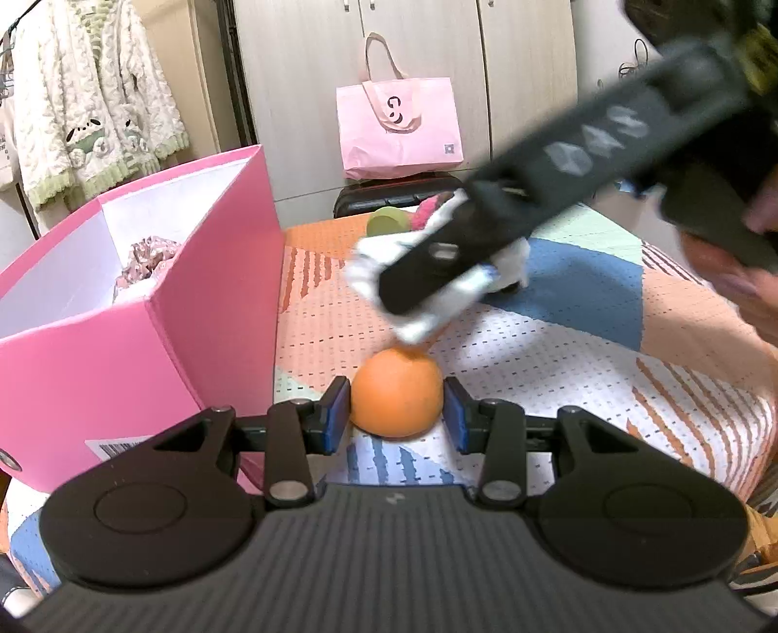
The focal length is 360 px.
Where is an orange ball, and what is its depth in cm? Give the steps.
Pixel: (398, 387)
Endpoints: (397, 347), (397, 437)
Apparent span = 437 - 347 = 90 px
True span ≈ 3.9 cm
Depth = focal length * true span / apparent span = 360 * 3.9 / 90 = 15.6 cm
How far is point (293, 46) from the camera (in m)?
0.799
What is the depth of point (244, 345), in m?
0.163
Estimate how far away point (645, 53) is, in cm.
59.6
